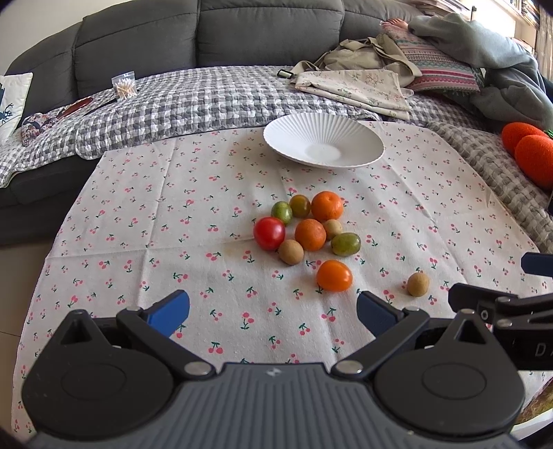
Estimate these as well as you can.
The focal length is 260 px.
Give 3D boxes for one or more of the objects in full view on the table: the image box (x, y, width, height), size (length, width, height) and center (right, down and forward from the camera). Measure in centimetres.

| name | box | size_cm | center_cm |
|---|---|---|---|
| orange tomato | [316, 260, 37, 32] | [3.5, 2.7, 2.4] | [5.9, 5.6, 25.6] |
| orange tomato | [294, 219, 32, 32] | [3.2, 2.8, 2.9] | [3.8, 1.6, 29.1] |
| red tomato | [253, 217, 32, 34] | [3.3, 3.2, 2.8] | [-0.8, 1.3, 29.4] |

